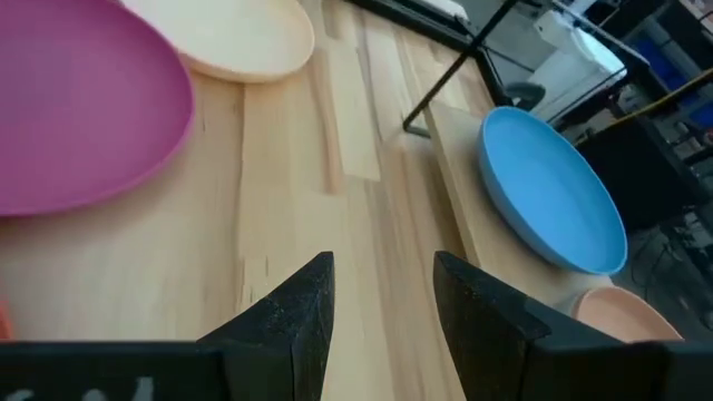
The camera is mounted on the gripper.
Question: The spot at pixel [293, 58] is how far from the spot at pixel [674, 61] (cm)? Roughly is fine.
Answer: 413 cm

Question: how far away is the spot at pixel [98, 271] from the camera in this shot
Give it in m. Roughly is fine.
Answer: 0.20 m

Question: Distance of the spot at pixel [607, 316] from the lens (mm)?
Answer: 306 mm

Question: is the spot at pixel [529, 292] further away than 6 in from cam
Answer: Yes

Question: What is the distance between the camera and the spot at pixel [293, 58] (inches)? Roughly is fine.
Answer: 15 in

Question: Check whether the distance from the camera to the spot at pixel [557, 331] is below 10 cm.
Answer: Yes

